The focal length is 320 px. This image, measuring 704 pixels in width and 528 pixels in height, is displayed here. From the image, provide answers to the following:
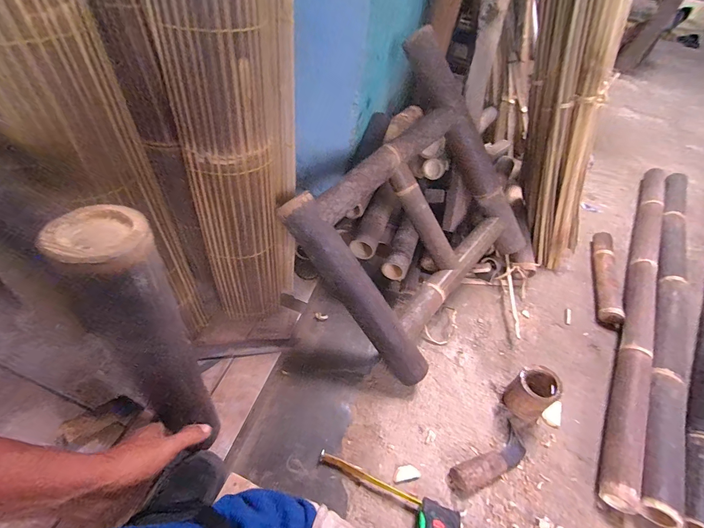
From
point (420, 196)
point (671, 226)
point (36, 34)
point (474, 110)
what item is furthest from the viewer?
point (671, 226)

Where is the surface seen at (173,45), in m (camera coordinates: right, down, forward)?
(-0.225, -0.274, 0.401)

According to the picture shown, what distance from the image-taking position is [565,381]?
0.836 metres

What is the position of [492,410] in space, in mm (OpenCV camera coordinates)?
(338, 354, 773)

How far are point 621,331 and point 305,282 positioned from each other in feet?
2.951

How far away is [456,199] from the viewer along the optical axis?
93.5 cm

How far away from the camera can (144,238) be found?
0.936 ft

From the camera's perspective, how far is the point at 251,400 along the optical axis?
0.676m

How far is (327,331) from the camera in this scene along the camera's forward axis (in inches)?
33.45

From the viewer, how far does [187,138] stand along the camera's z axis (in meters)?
0.481

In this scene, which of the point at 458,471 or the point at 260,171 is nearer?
the point at 260,171

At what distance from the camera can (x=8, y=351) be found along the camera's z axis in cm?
67.9

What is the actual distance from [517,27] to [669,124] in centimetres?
155.0

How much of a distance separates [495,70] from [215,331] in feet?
4.317

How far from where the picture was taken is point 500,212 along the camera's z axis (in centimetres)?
90.6

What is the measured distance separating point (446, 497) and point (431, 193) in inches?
30.39

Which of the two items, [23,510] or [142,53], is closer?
[23,510]

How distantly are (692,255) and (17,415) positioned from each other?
195.1cm

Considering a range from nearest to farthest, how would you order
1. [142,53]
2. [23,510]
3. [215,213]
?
[23,510], [142,53], [215,213]

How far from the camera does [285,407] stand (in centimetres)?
73.5

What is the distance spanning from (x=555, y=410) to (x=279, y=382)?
26.73 inches

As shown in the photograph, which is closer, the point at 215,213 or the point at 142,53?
the point at 142,53

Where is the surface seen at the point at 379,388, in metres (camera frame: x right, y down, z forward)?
(0.065, 0.302, 0.774)
